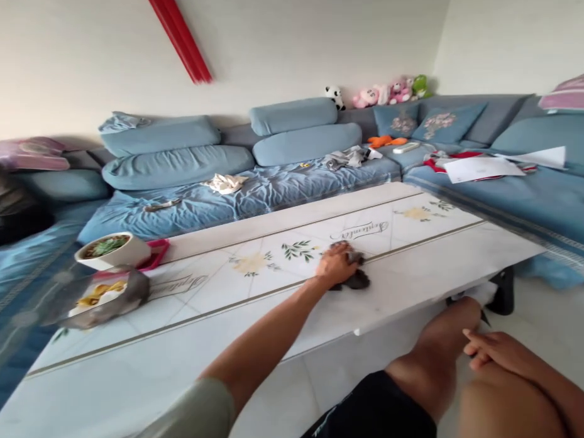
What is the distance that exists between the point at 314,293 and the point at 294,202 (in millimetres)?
820

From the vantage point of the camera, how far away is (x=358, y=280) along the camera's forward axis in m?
0.466

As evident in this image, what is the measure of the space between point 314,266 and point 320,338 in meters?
0.210

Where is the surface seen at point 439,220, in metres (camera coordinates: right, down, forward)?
(0.505, 0.007, 0.599)

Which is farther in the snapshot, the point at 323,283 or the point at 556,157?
the point at 556,157

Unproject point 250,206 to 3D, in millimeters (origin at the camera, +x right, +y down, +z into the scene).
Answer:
(-214, -88, 1124)

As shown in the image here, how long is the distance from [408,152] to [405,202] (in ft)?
2.684

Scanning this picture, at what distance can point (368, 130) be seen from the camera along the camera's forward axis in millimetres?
1567

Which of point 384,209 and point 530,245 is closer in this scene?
point 530,245

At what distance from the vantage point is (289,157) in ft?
5.003

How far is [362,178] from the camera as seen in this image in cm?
114.7

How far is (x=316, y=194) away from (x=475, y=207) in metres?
0.808

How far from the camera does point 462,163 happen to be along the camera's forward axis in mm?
915

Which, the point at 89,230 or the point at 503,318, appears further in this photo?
the point at 89,230

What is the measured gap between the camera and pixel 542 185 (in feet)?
2.270

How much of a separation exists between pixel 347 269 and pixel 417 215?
39.7 centimetres

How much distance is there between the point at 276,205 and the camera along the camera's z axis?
1.129m

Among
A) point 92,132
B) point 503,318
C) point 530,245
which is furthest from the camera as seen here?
point 92,132

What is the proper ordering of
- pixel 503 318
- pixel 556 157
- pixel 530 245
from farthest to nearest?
1. pixel 556 157
2. pixel 503 318
3. pixel 530 245

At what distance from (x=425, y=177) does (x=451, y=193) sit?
0.212 m

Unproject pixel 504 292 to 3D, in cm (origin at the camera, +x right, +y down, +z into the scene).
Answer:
(79.6, 36.5, 61.6)

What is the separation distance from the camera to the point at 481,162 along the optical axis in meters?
0.858

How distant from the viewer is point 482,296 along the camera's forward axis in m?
0.620
